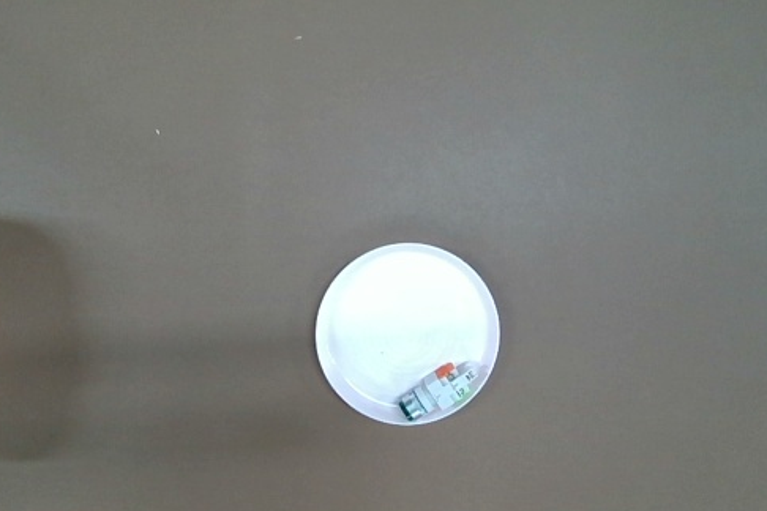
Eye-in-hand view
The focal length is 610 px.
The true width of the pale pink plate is 185mm.
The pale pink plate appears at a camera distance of 622mm.
